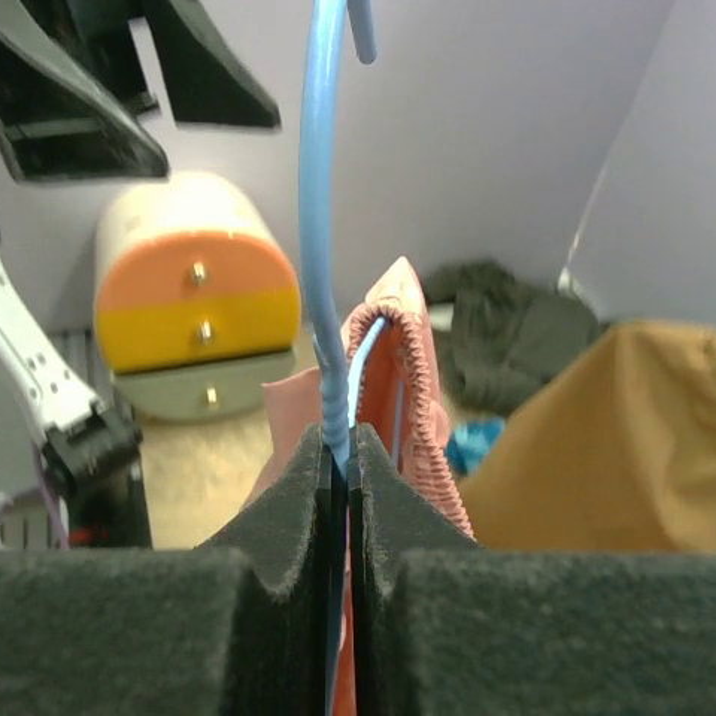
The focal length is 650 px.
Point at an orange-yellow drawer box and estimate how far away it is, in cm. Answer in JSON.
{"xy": [197, 299], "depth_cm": 70.6}
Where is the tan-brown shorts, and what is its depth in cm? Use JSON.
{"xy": [685, 448], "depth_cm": 40.5}
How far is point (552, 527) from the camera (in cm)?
53.9
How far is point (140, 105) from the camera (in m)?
0.34
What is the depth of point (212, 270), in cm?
69.0
